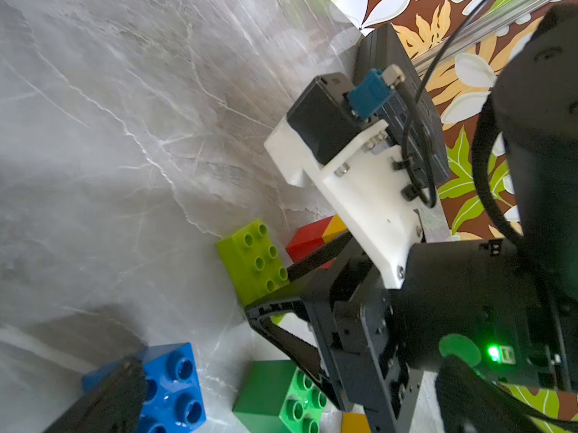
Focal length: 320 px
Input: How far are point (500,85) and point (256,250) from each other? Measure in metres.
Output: 0.163 metres
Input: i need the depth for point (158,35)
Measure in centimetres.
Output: Its depth is about 22.5 centimetres.
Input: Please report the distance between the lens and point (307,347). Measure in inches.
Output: About 7.4 inches.
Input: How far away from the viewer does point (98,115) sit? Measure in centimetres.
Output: Maybe 17.6 centimetres.
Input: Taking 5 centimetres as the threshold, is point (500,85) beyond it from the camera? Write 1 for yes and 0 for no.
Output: 1
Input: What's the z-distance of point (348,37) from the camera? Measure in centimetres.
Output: Its depth is about 55.1 centimetres.
